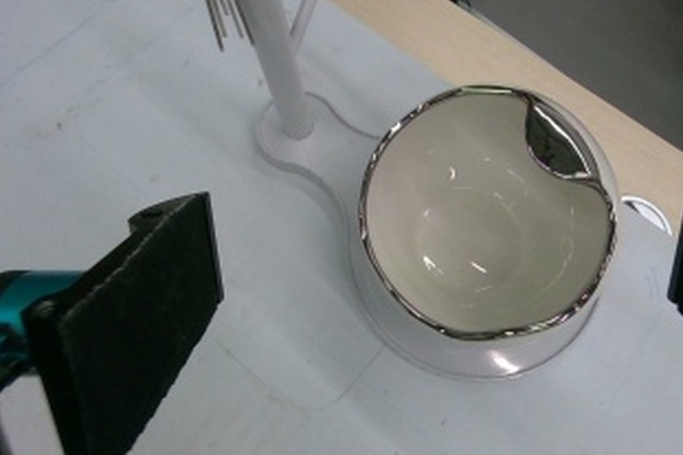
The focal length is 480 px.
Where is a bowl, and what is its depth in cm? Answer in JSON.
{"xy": [488, 205], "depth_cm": 31.1}
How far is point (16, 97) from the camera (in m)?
0.347
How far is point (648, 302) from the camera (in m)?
0.312
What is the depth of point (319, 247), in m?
0.315
